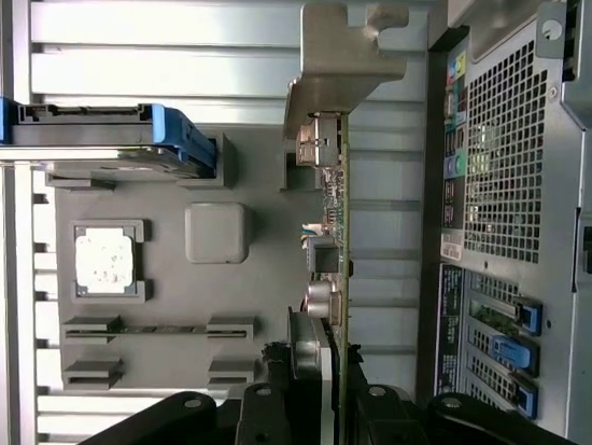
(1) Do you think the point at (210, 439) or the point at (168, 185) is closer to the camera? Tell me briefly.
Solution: Closer: the point at (210, 439)
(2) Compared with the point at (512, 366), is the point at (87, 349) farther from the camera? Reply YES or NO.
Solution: YES
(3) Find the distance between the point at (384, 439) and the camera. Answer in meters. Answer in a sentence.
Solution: The point at (384, 439) sits about 0.084 metres away.
